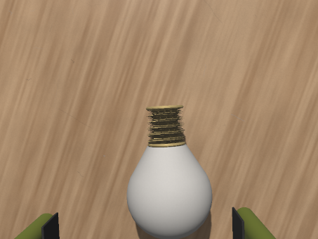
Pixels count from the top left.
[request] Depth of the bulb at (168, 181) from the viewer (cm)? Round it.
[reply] 20 centimetres
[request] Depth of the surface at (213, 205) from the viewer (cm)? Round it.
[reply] 25 centimetres
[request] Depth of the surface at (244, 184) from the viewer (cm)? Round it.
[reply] 25 centimetres
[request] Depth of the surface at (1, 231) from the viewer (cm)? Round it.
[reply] 25 centimetres
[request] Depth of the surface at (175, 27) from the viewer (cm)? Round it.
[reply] 25 centimetres
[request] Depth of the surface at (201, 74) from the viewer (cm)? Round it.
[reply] 25 centimetres
